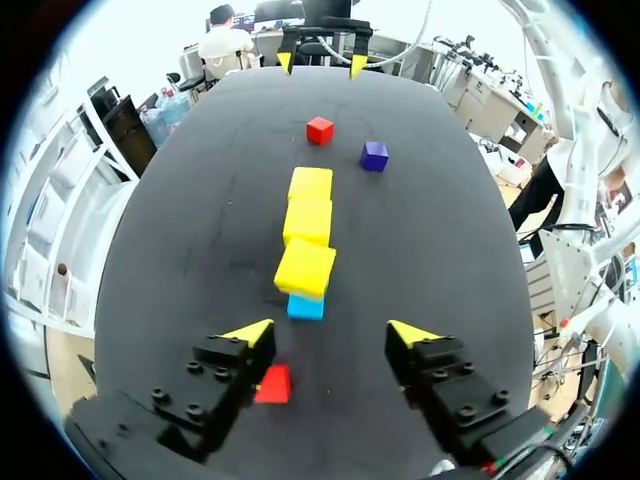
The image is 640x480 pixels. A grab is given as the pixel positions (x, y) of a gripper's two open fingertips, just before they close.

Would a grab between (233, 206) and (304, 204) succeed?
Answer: No

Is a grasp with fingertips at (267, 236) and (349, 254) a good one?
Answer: Yes

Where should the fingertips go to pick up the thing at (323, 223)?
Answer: [[276, 236], [342, 241]]

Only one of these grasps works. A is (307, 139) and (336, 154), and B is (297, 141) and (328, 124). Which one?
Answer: B

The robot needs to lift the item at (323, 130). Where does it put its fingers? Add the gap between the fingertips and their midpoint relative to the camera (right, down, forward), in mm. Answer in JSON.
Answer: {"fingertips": [[302, 144], [334, 127]], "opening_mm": 72, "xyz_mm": [-17, -173, 301]}

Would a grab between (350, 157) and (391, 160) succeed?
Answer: Yes

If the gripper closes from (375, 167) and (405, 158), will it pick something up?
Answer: No

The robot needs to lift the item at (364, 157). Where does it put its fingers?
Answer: [[354, 159], [389, 162]]

